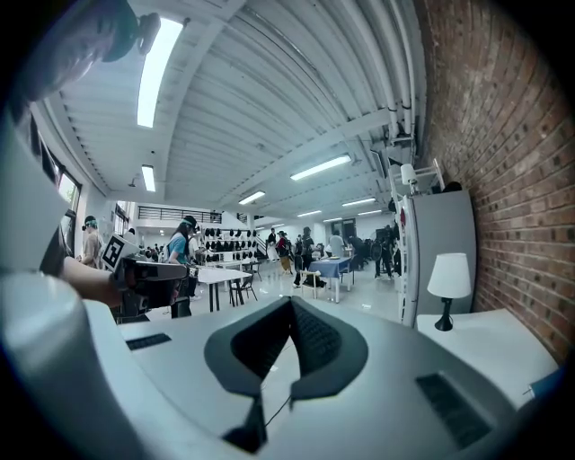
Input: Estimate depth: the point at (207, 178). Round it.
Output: 2.94 m from the camera.
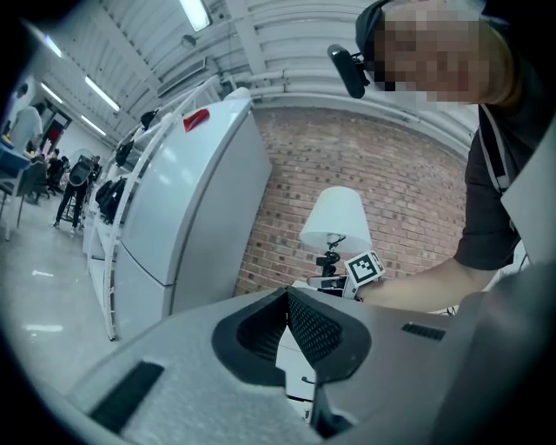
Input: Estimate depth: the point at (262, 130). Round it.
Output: 1.22 m from the camera.
